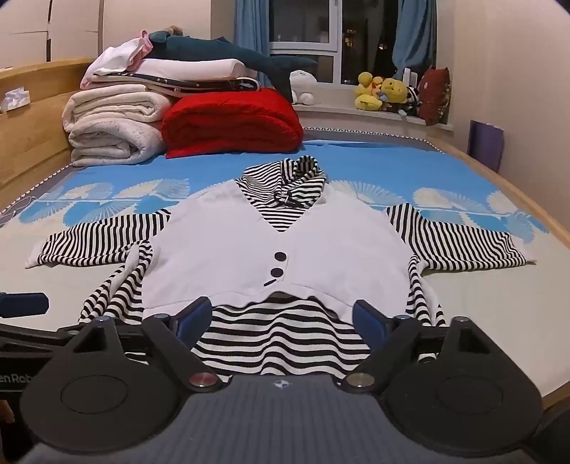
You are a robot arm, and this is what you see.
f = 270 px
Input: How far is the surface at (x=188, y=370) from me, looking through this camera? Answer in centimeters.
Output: 6.0 centimeters
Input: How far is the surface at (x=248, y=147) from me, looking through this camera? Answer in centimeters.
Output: 105.5 centimeters
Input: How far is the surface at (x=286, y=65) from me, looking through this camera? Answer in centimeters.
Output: 100.0 centimeters
